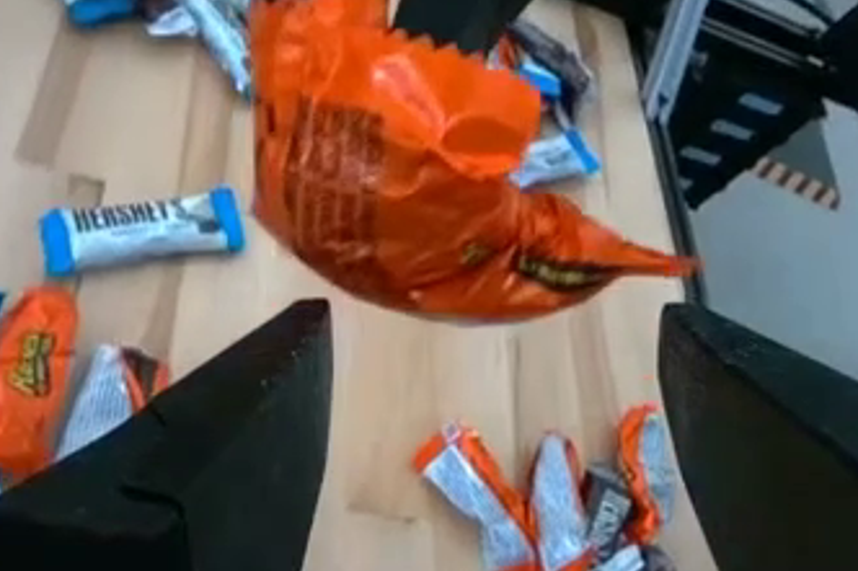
how far left or right do the fingers have to go to be in line with the orange-wrapped candy at column 396, row 127 Answer: Left: 0.5 inches
Up or down from the gripper's aim in the wrist cam: how far to the orange-wrapped candy at column 396, row 127? Answer: Up: 1.2 inches
Please report the distance between the lens and the orange-wrapped candy at column 396, row 127. Answer: Roughly 3.6 inches
